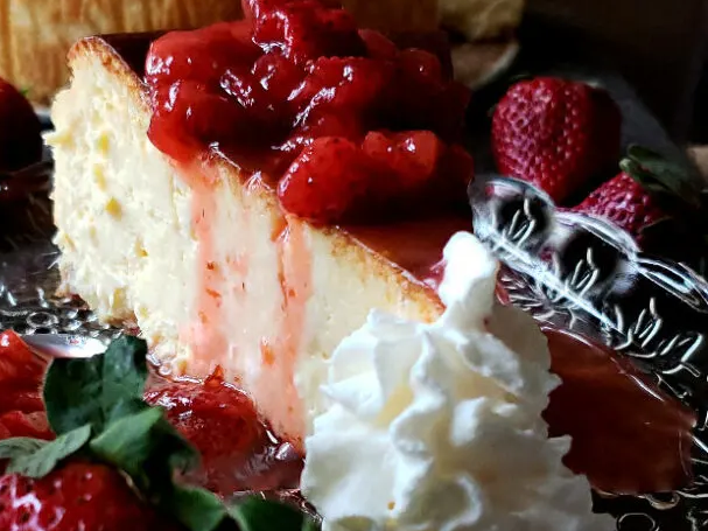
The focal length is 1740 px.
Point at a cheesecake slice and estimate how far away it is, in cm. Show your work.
Position in the image: (216, 250)
Edges: (51, 138), (429, 320)
Size in pixels = sqrt((429 - 51)^2 + (320 - 138)^2) = 420 px
True size ≈ 6.8 cm
Depth = focal length * true size / size in pixels = 1740 * 6.8 / 420 = 28.2 cm
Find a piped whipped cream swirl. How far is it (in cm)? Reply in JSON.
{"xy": [460, 458], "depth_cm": 20.8}
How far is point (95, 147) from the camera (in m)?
0.306
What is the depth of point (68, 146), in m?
0.315
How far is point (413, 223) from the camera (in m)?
0.248
